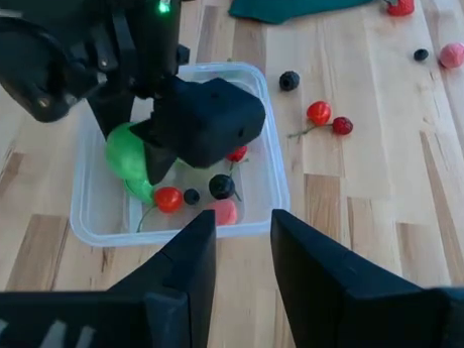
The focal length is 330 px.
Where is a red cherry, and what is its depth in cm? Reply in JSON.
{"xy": [168, 197], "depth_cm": 30.9}
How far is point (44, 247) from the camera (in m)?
0.308
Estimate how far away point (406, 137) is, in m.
0.373
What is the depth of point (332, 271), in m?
0.064
